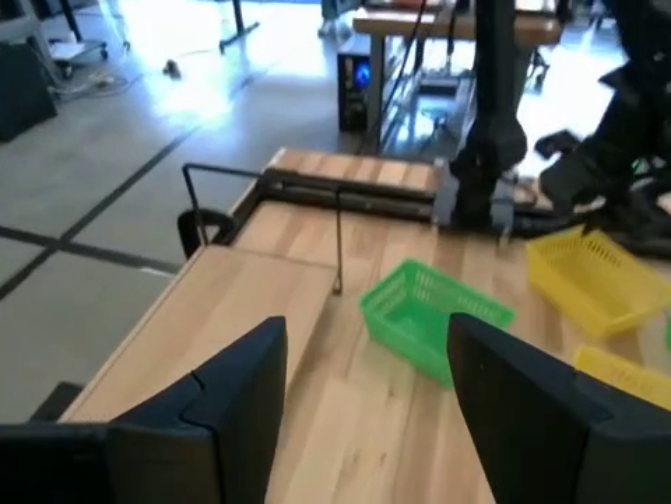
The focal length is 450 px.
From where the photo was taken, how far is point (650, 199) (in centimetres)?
50.5

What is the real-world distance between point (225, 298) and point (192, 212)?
0.687 feet

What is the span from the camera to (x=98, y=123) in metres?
3.17

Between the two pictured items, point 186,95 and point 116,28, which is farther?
point 116,28

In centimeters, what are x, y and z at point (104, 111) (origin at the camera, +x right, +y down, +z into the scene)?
(-173.5, -105.2, 333.9)

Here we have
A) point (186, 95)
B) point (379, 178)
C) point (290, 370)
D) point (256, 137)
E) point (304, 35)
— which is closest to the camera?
point (290, 370)

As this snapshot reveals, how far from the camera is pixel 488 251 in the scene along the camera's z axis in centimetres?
70.5

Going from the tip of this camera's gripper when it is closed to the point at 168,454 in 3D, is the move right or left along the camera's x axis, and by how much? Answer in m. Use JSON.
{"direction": "left", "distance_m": 0.024}

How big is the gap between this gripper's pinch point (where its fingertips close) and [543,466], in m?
0.05

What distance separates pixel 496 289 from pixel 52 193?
259.6cm

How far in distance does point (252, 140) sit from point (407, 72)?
1163 millimetres

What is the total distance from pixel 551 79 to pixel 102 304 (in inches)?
135.47

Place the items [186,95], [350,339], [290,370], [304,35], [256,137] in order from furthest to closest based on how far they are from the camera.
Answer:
[304,35]
[186,95]
[256,137]
[350,339]
[290,370]

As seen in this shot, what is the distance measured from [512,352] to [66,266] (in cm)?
228.1

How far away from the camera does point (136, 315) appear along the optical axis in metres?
1.76

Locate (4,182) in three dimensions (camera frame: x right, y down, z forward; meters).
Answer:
(-1.926, -0.403, 2.568)

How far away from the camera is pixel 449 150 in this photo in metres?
2.63

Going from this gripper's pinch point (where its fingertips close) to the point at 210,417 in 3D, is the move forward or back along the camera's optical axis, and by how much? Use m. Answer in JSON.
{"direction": "back", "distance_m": 0.050}

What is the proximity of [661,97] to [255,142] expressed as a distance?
8.780 feet

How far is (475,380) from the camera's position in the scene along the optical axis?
0.296 feet

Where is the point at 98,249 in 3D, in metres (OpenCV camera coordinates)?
(-1.113, -0.009, 2.090)

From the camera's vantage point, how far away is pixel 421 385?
523 mm

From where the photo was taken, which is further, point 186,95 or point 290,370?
point 186,95

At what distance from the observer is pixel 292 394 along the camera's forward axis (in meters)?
0.52

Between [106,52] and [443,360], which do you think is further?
[106,52]

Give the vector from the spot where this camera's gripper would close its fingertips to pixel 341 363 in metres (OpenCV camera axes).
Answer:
(0.000, 0.115, 0.440)

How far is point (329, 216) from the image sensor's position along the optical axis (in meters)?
0.78
